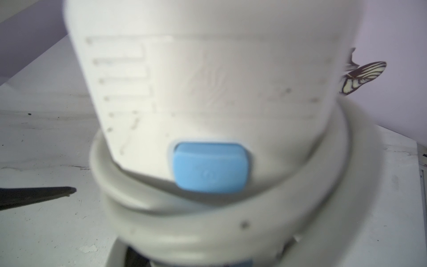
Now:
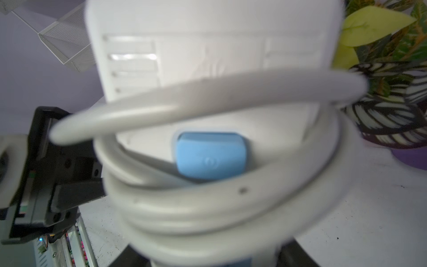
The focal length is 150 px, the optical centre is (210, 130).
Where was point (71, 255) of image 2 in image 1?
out of view
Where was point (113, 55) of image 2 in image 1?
moved
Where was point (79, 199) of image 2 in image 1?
moved
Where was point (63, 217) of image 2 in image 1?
moved
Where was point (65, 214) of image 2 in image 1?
moved
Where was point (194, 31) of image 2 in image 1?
moved
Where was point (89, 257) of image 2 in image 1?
out of view
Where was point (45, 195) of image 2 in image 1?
out of view
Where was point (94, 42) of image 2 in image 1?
moved
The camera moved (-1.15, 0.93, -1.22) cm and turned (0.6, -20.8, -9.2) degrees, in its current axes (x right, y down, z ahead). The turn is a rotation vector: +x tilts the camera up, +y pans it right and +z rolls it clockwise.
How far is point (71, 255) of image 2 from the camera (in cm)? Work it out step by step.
Match in image 1: out of view, so can't triangulate
Depth by eye ≈ 37.3 cm
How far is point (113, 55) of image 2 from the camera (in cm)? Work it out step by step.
Match in image 1: it moved, so can't triangulate
Depth by eye ≈ 4.0 cm
